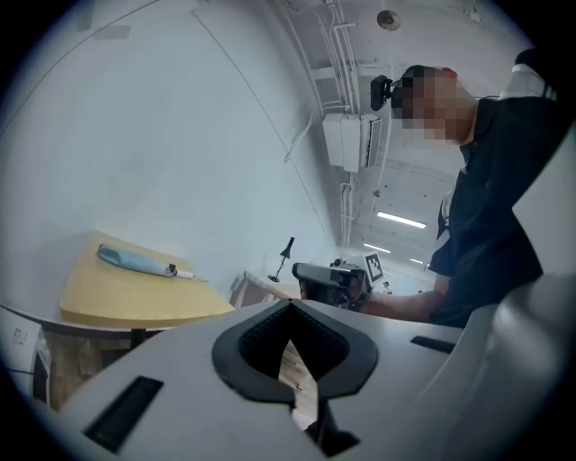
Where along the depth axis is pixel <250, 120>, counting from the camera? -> 94.1 centimeters or so.
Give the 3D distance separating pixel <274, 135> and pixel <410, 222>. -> Looks like 371.4 centimeters.
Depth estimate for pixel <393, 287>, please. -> About 524.0 centimeters.
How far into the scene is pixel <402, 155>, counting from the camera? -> About 195.6 centimeters.
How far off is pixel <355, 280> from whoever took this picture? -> The depth is 22.8 centimeters.
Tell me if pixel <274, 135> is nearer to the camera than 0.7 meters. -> no
